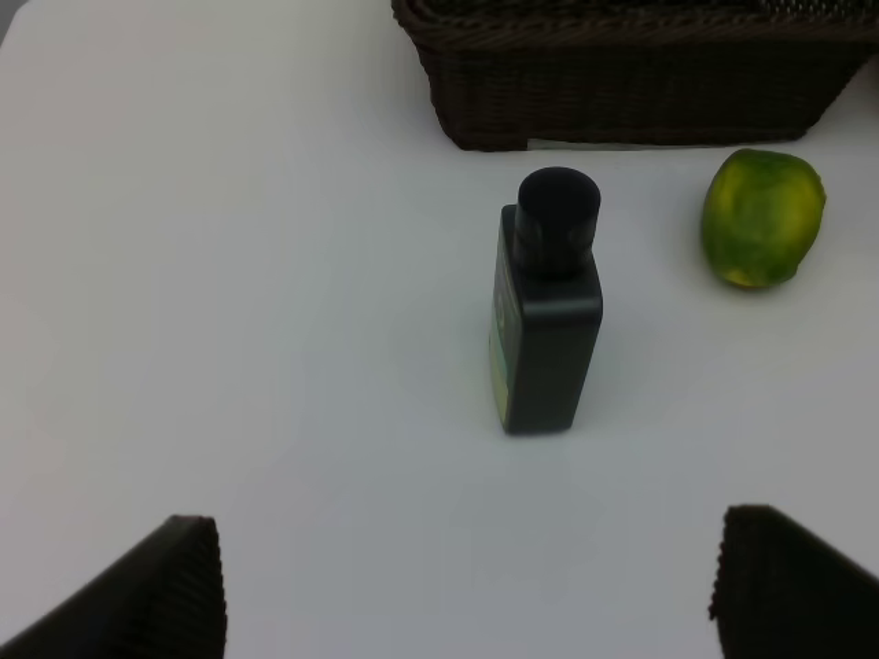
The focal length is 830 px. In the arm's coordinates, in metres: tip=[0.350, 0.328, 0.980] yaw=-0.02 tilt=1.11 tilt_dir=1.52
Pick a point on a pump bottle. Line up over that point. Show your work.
Pump bottle: pixel (544, 310)
Going straight down, the gripper lands: below the picture
Error right in the picture: about 0.046 m
Error up in the picture: about 0.166 m
Picture right, in the arm's axes = (cos(yaw), sin(yaw)) = (cos(-0.02), sin(-0.02)) = (1.000, -0.020)
Picture up, in the arm's axes = (-sin(yaw), cos(yaw)) = (0.020, 1.000)
Move = error right * picture right + error up * picture up = 0.046 * (1.000, -0.020) + 0.166 * (0.020, 1.000) = (0.049, 0.165) m
Target = tip + move = (0.350, 0.328) + (0.049, 0.165) = (0.399, 0.493) m
Length of the move = sqrt(0.049^2 + 0.165^2) = 0.172 m
Already lined up (within 0.02 m)? 0.172 >= 0.02, so no
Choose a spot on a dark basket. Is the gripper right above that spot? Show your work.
Dark basket: pixel (632, 83)
Going straight down, the gripper lands: below the picture
Error right in the picture: about 0.116 m
Error up in the picture: about 0.363 m
Picture right, in the arm's axes = (cos(yaw), sin(yaw)) = (cos(-0.02), sin(-0.02)) = (1.000, -0.020)
Picture up, in the arm's axes = (-sin(yaw), cos(yaw)) = (0.020, 1.000)
Move = error right * picture right + error up * picture up = 0.116 * (1.000, -0.020) + 0.363 * (0.020, 1.000) = (0.123, 0.361) m
Target = tip + move = (0.350, 0.328) + (0.123, 0.361) = (0.473, 0.689) m
Length of the move = sqrt(0.123^2 + 0.361^2) = 0.381 m
Lined up (within 0.02 m)? 0.381 >= 0.02, so no
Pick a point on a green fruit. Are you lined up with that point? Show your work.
Green fruit: pixel (761, 217)
Going straight down, the gripper lands: below the picture
Error right in the picture: about 0.172 m
Error up in the picture: about 0.268 m
Picture right, in the arm's axes = (cos(yaw), sin(yaw)) = (cos(-0.02), sin(-0.02)) = (1.000, -0.020)
Picture up, in the arm's axes = (-sin(yaw), cos(yaw)) = (0.020, 1.000)
Move = error right * picture right + error up * picture up = 0.172 * (1.000, -0.020) + 0.268 * (0.020, 1.000) = (0.177, 0.265) m
Target = tip + move = (0.350, 0.328) + (0.177, 0.265) = (0.527, 0.593) m
Length of the move = sqrt(0.177^2 + 0.265^2) = 0.319 m
Lined up (within 0.02 m)? 0.319 >= 0.02, so no
